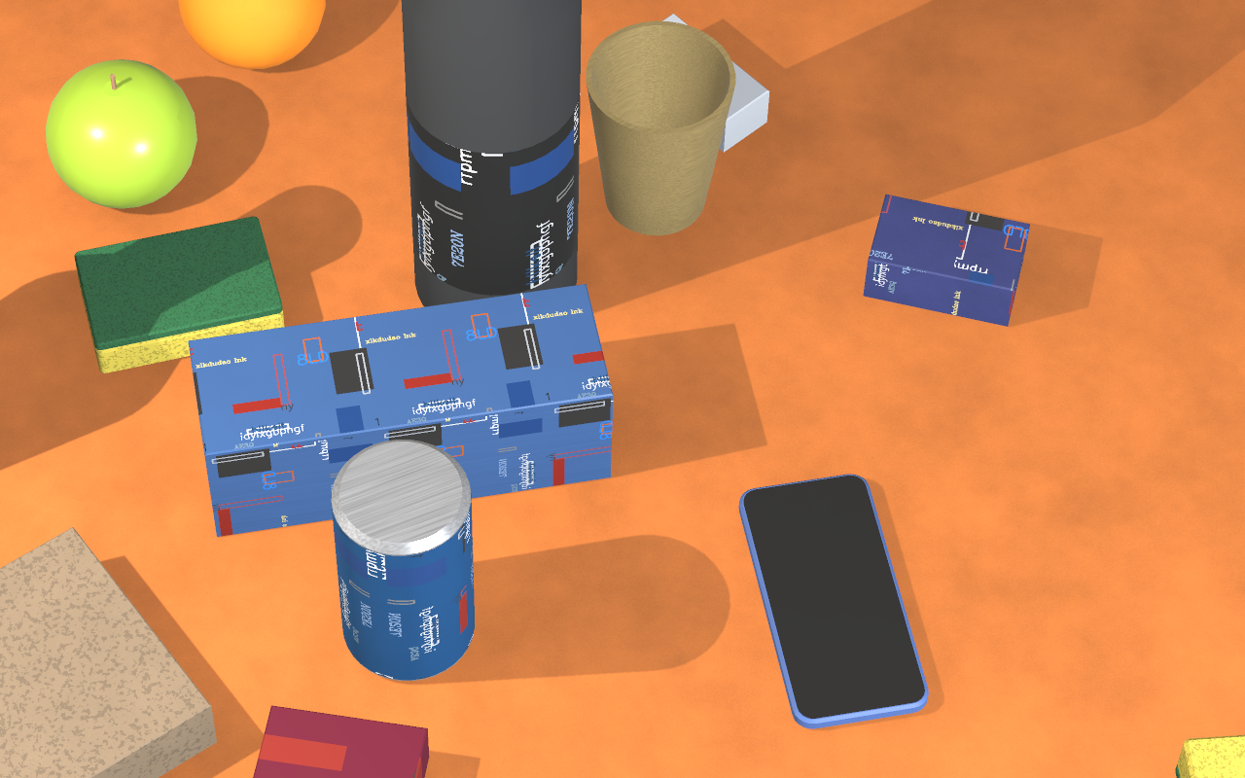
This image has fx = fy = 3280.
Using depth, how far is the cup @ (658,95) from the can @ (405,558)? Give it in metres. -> 0.37
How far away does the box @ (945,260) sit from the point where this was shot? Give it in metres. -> 1.75
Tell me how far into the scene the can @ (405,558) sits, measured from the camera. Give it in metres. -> 1.53
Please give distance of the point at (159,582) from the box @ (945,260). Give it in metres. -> 0.45
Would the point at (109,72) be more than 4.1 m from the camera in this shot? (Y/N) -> N
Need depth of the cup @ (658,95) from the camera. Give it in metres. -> 1.79
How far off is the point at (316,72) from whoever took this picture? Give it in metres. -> 1.86
